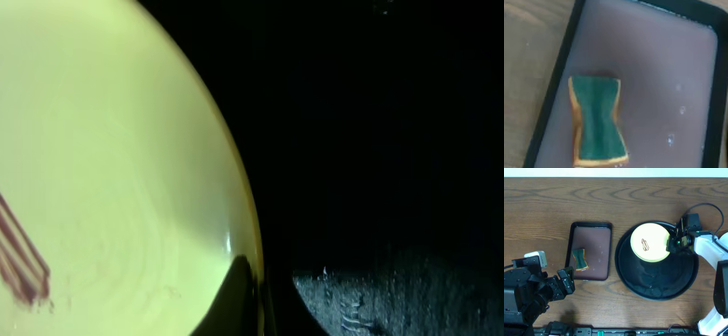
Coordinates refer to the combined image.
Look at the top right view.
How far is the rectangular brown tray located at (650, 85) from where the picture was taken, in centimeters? 44.1 cm.
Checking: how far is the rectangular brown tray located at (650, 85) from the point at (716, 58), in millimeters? The distance is about 98 mm.
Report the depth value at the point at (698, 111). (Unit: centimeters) About 43.9 cm.
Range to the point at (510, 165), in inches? It's about 15.1 in away.
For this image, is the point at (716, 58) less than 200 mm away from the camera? No
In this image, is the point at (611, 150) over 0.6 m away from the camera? No
